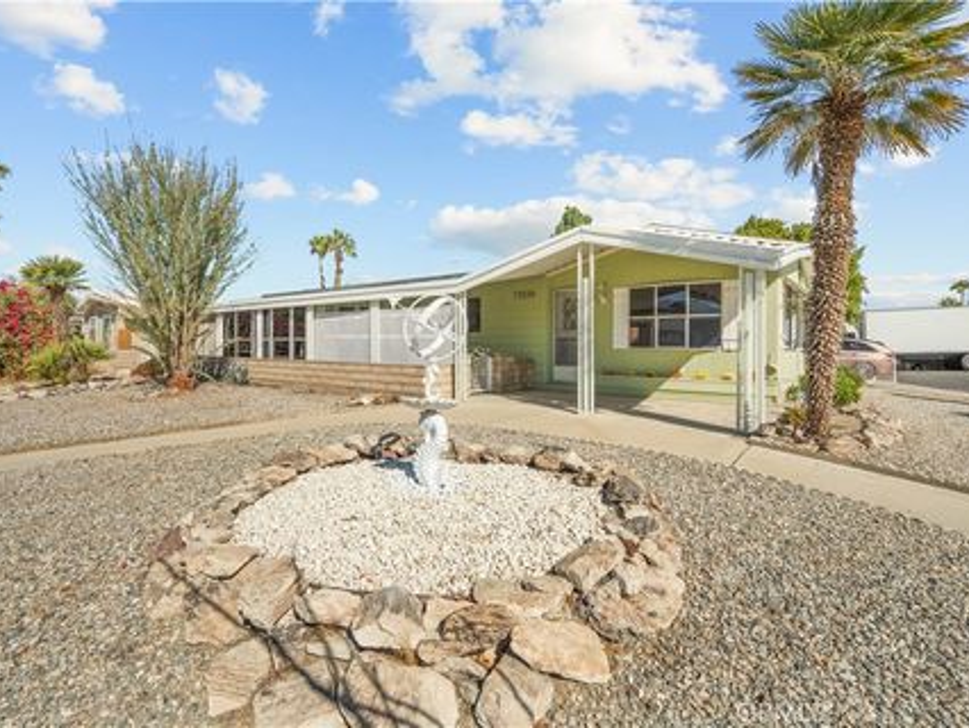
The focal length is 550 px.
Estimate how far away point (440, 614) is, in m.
3.019
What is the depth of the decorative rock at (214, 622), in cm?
308.8
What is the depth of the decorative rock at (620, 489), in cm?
448.0
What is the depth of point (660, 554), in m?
3.631
